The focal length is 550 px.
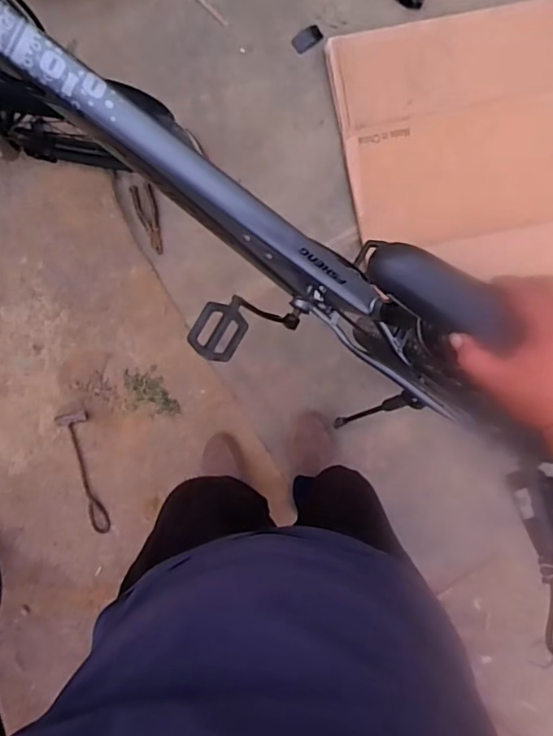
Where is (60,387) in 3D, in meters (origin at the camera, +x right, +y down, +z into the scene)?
(-0.516, 0.046, 1.305)

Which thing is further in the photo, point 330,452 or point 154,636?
point 330,452

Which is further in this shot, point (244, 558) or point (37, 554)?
point (37, 554)

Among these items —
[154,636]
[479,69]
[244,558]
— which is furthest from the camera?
[479,69]

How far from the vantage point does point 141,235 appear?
1.265 metres

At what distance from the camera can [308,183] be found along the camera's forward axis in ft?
4.193

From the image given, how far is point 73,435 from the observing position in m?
1.299

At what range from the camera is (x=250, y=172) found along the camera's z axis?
126.8 centimetres

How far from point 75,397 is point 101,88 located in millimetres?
900

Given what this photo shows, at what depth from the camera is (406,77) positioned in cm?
121.3

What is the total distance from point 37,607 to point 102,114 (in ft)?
3.953

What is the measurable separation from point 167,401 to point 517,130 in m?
1.006

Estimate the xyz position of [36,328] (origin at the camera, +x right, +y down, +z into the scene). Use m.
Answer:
(-0.567, -0.093, 1.288)

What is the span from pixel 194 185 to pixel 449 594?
1153mm

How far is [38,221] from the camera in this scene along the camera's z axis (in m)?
1.285

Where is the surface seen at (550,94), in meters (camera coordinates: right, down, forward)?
(0.611, -0.609, 1.216)

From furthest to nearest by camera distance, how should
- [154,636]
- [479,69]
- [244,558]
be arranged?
[479,69]
[244,558]
[154,636]

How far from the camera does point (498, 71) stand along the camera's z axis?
1207mm

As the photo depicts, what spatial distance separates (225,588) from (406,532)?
103.6 cm

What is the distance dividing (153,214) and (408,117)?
0.615 m

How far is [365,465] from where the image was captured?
131.5 centimetres

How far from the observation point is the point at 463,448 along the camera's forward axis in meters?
1.306
